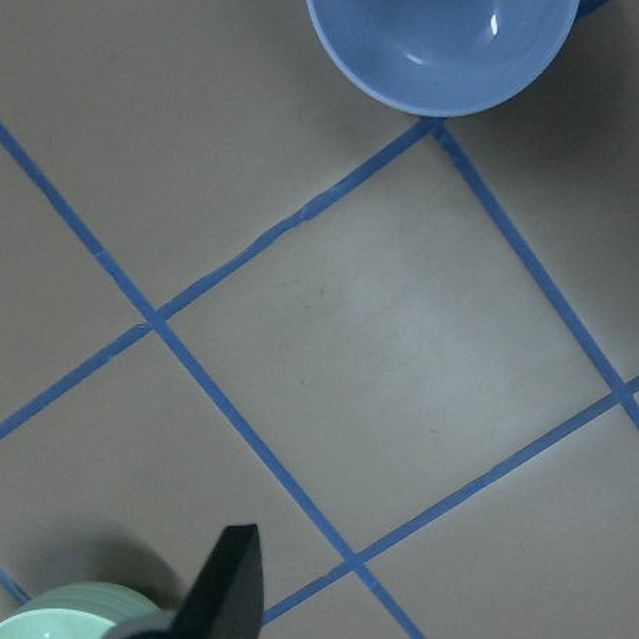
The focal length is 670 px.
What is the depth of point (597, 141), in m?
0.448
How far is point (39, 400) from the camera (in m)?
0.490
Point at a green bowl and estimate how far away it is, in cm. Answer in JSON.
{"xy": [78, 610], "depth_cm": 44.4}
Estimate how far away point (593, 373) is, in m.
0.483
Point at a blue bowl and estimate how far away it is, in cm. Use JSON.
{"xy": [442, 29], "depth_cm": 42.2}
